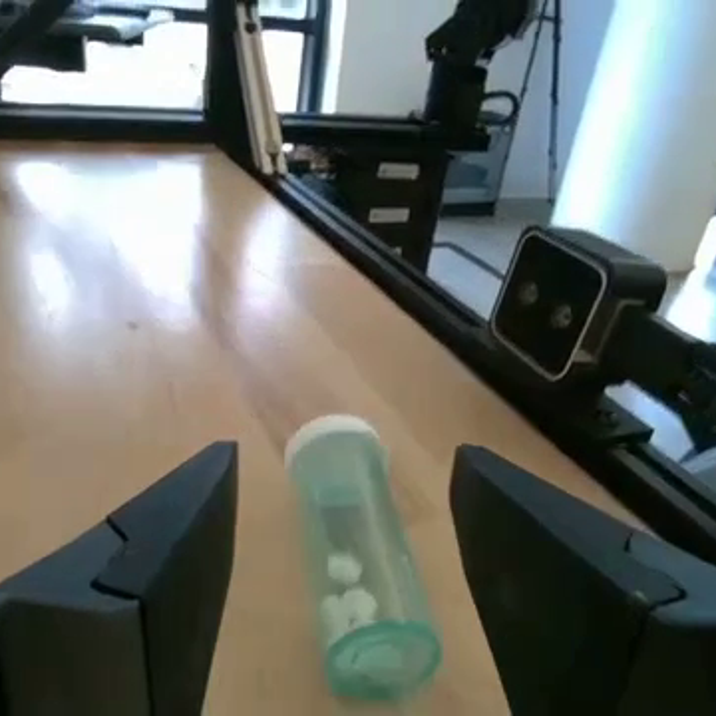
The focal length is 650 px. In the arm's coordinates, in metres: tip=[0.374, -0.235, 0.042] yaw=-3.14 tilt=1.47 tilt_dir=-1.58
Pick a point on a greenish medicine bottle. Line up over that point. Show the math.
Greenish medicine bottle: at (378, 639)
Spot straight below the gripper: (317, 645)
Gap right in the picture ≈ 0.011 m
Gap up in the picture ≈ -0.002 m
Picture right, in the arm's axes = (cos(yaw), sin(yaw)) = (cos(-3.14), sin(-3.14)) = (-1.000, -0.002)
Picture up, in the arm's axes = (-sin(yaw), cos(yaw)) = (0.002, -1.000)
Move = gap right × picture right + gap up × picture up = 0.011 × (-1.000, -0.002) + (-0.002) × (0.002, -1.000) = (-0.011, 0.002) m
Target = tip + move = (0.374, -0.235) + (-0.011, 0.002) = (0.363, -0.233) m
Distance to move = √((-0.011)² + 0.002²) = 0.011 m
Lined up before moving (within 0.02 m)? 0.011 < 0.02, so yes
